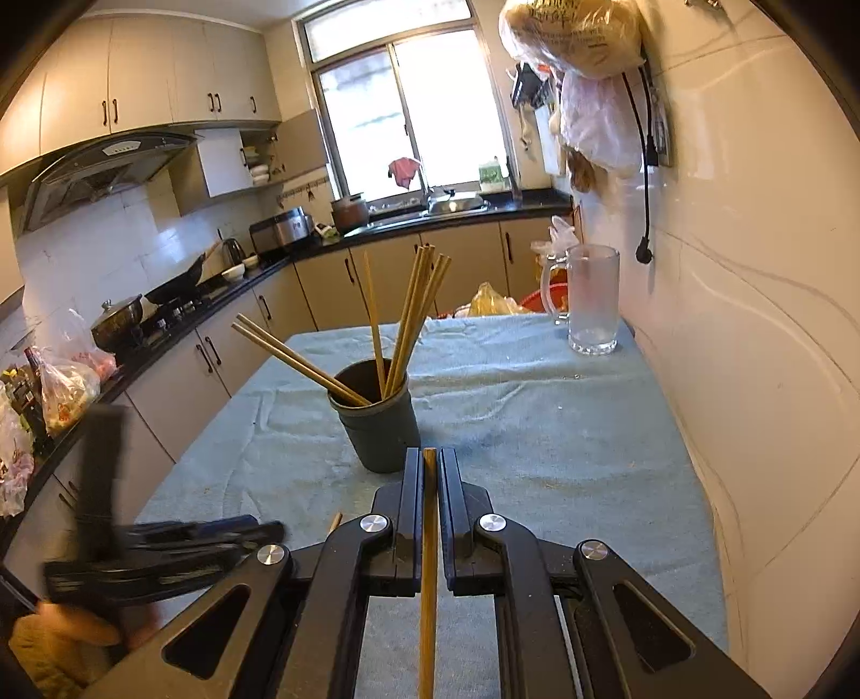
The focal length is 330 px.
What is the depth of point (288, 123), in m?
1.588
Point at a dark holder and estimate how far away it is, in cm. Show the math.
Pixel: (380, 430)
Edges: (346, 432), (410, 399)
Size in the image = √((410 - 346)² + (432 - 399)²) = 72 px
Actual size ≈ 7.2 cm
Distance = focal length × actual size / size in the image = 330 × 7.2 / 72 = 33.0 cm
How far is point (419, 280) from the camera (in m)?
0.266
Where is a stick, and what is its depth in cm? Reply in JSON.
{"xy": [374, 333], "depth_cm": 34.5}
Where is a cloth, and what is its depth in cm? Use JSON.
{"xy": [574, 445], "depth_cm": 32.2}
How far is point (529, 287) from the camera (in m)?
1.440
